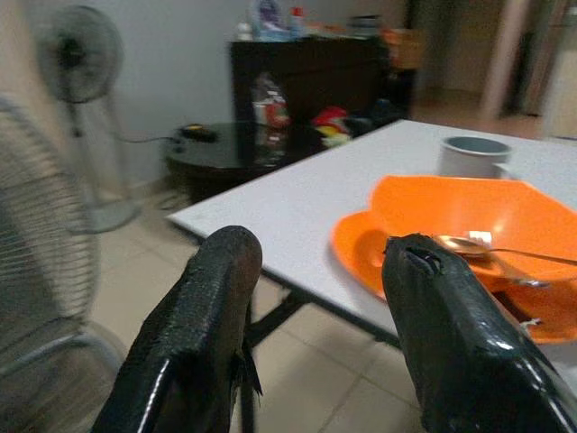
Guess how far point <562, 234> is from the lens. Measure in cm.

33.4

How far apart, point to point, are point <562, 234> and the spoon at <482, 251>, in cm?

6.8

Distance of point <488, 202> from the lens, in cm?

39.5

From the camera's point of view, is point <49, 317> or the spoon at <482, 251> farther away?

point <49, 317>

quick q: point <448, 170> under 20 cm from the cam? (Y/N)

N

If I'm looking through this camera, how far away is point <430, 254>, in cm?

7.9

